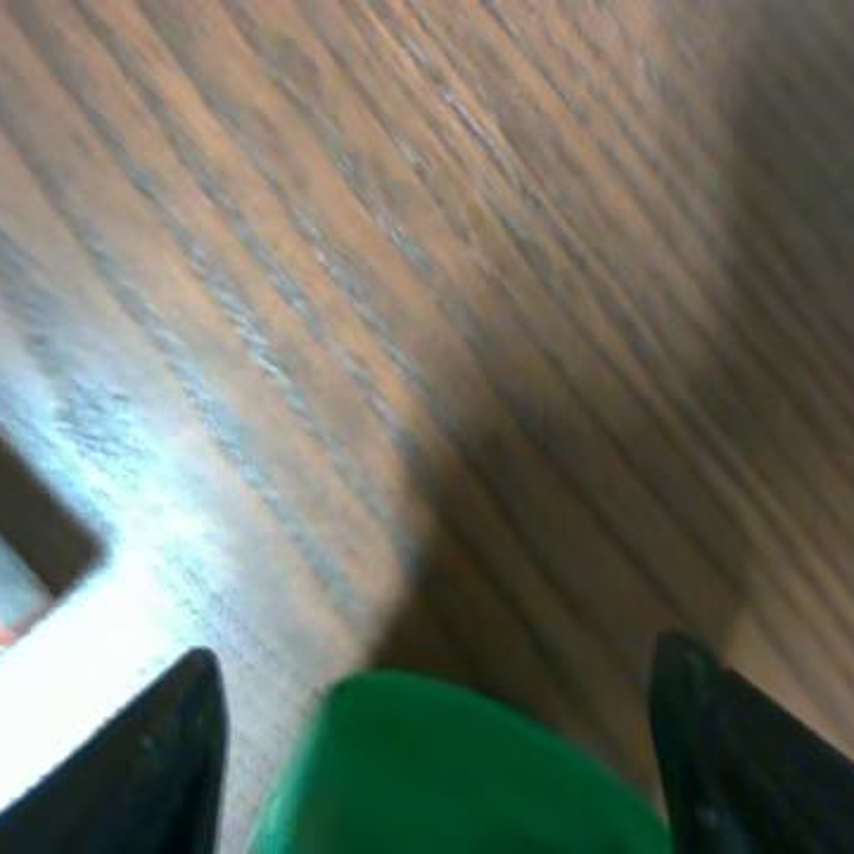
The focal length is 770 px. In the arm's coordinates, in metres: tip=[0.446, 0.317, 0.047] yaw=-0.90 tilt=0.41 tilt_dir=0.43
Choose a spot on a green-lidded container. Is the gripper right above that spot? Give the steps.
Green-lidded container: at (425, 772)
Spot straight below the gripper: (394, 594)
Gap right in the picture: about 0.005 m
Gap up in the picture: about -0.031 m
Picture right, in the arm's axes = (cos(yaw), sin(yaw)) = (cos(-0.90), sin(-0.90)) = (0.622, -0.783)
Picture up, in the arm's axes = (-sin(yaw), cos(yaw)) = (0.783, 0.622)
Move = gap right * picture right + gap up * picture up = 0.005 * (0.622, -0.783) + (-0.031) * (0.783, 0.622) = (-0.021, -0.023) m
Target = tip + move = (0.446, 0.317) + (-0.021, -0.023) = (0.425, 0.294) m
Length of the move = sqrt((-0.021)^2 + (-0.023)^2) = 0.031 m
Lined up (within 0.02 m)? 0.031 >= 0.02, so no
